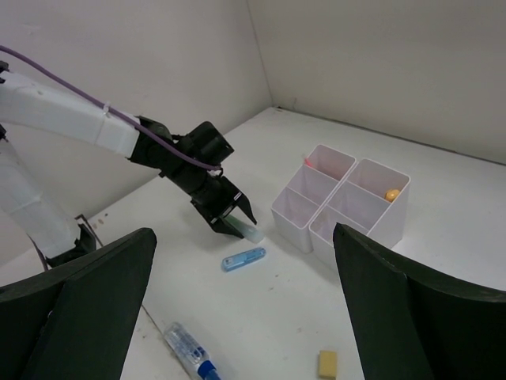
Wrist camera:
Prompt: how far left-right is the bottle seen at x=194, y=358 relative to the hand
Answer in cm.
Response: left by 8.4 centimetres

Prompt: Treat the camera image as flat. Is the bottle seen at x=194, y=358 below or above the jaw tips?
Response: below

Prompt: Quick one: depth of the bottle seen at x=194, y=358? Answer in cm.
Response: roughly 45.7 centimetres

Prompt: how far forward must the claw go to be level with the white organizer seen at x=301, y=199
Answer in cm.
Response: roughly 27.7 centimetres

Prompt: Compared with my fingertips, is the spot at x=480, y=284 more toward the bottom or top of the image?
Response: bottom

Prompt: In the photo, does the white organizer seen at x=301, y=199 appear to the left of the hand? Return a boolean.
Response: false

